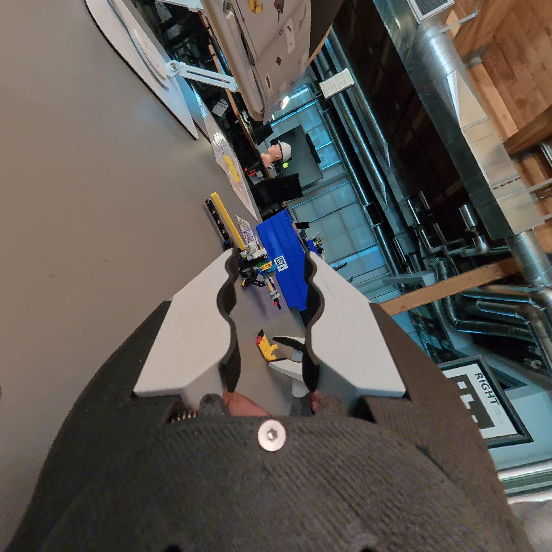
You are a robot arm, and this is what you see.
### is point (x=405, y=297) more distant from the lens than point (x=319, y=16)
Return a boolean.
True

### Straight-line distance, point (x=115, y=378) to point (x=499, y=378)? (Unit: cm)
427.9

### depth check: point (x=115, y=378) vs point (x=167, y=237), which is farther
point (x=167, y=237)

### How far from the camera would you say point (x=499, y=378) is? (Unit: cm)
296.2

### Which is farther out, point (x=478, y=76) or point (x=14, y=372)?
point (x=478, y=76)

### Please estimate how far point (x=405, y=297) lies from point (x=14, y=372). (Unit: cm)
327.3

